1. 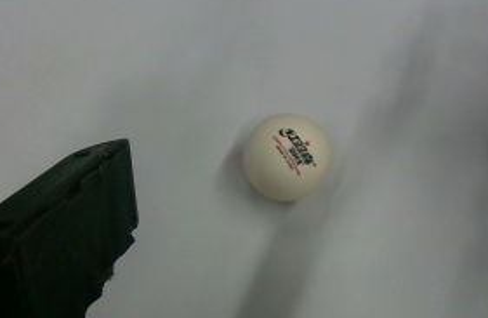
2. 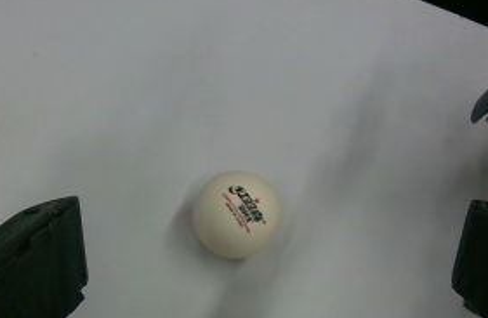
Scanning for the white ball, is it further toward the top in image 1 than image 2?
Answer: Yes
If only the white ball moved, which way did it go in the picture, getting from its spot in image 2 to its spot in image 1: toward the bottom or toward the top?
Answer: Toward the top
